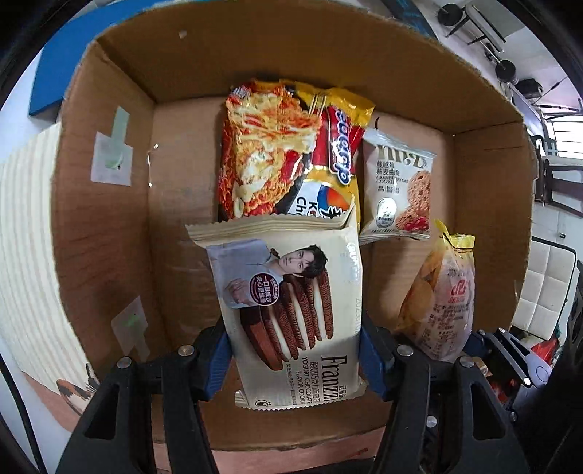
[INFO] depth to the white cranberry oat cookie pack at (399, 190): 16.4 centimetres.
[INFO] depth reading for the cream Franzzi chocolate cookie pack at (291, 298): 8.5 centimetres.
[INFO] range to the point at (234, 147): 13.4 centimetres.
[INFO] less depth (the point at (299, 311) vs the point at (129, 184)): The point at (299, 311).
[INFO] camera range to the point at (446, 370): 6.0 centimetres.
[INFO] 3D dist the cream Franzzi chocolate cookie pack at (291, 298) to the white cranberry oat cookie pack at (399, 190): 13.4 centimetres.
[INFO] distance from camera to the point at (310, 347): 8.8 centimetres.
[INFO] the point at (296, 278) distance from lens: 8.4 centimetres.
